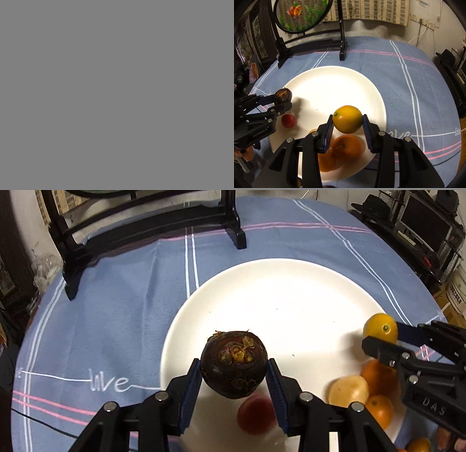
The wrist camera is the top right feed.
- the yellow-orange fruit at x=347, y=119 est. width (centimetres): 3.7
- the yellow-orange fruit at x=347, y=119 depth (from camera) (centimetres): 9.8
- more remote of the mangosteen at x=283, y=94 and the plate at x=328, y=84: plate
